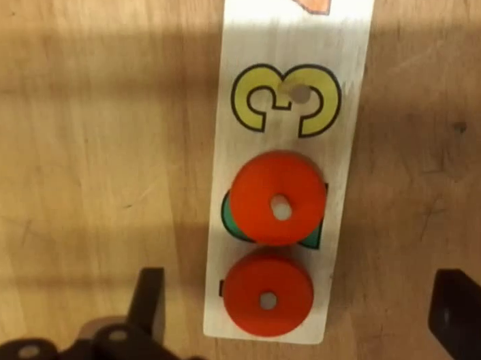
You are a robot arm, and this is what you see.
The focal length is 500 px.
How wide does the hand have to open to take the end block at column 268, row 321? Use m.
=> ~0.037 meters.
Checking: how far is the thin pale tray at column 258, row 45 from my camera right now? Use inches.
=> ~7.6 inches.
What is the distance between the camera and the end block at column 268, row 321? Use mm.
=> ~206 millimeters.
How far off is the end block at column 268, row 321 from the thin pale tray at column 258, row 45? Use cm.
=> ~11.1 centimeters.
